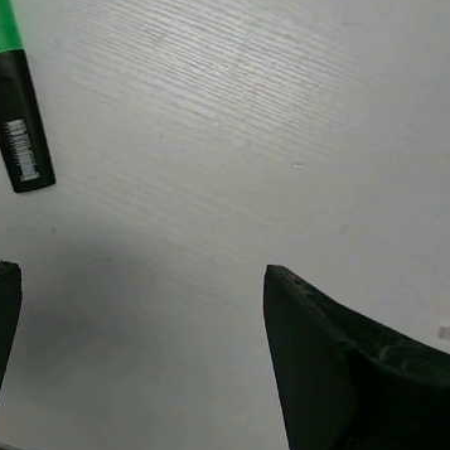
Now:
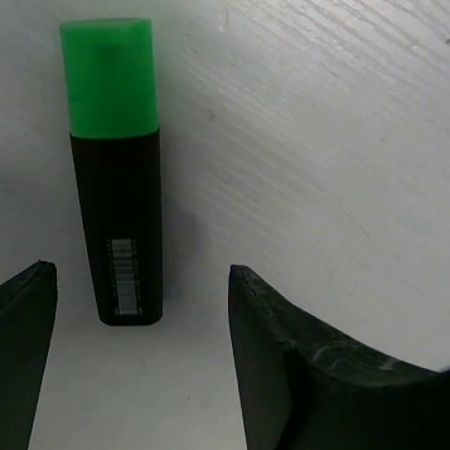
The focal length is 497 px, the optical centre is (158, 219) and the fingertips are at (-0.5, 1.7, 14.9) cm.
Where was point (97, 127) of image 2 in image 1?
out of view
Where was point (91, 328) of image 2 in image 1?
[7, 196]
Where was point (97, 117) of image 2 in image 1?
out of view
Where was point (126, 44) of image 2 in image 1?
out of view
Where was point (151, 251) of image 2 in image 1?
[36, 125]
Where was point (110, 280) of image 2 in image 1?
[13, 154]
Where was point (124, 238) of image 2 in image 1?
[15, 120]
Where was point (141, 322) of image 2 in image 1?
[42, 184]
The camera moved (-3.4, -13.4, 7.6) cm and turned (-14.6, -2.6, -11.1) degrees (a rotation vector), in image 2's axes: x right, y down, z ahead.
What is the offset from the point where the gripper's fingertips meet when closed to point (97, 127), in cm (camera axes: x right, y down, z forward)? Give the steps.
Same point in image 1: out of view, so can't triangulate
Depth by eye: about 14.6 cm
Right of the camera = (x - centre x) * depth / focal length = (97 - 158) * 14.6 / 497 = -1.8 cm
Down from the camera = (y - centre y) * depth / focal length = (127 - 219) * 14.6 / 497 = -2.7 cm
Offset = (right, down, depth) - fingertips = (-1.8, -2.7, 14.6) - (-0.5, 1.7, 14.9) = (-1.3, -4.4, -0.3) cm
Would closing now pinch that exact spot? no
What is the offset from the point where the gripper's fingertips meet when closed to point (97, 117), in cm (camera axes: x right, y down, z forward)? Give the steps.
Same point in image 1: out of view, so can't triangulate
Depth by eye: about 14.5 cm
Right of the camera = (x - centre x) * depth / focal length = (97 - 158) * 14.5 / 497 = -1.8 cm
Down from the camera = (y - centre y) * depth / focal length = (117 - 219) * 14.5 / 497 = -3.0 cm
Offset = (right, down, depth) - fingertips = (-1.8, -3.0, 14.5) - (-0.5, 1.7, 14.9) = (-1.3, -4.7, -0.4) cm
Would closing now pinch that exact spot? no
